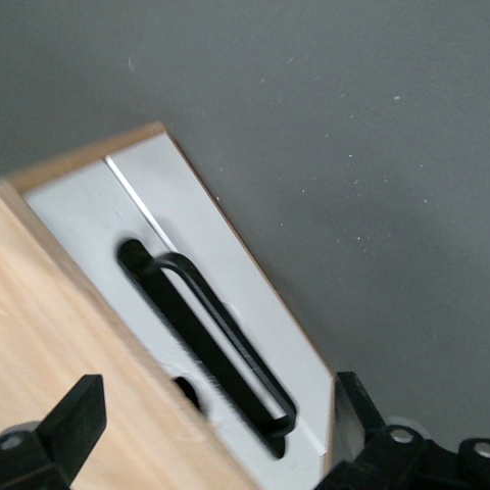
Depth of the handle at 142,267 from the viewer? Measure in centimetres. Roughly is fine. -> Around 26 cm.
